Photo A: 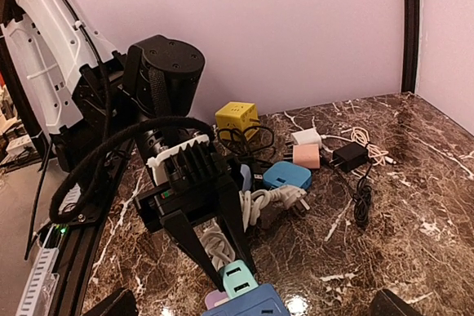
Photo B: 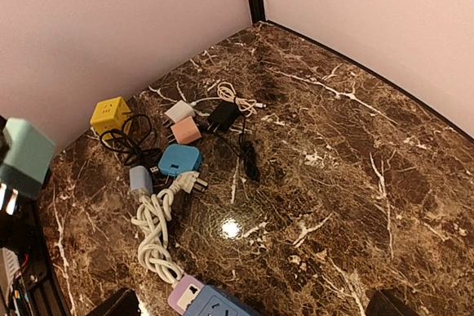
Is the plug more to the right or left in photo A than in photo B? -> right
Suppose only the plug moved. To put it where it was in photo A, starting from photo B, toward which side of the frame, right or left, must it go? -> right
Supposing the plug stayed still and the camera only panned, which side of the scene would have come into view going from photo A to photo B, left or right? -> right
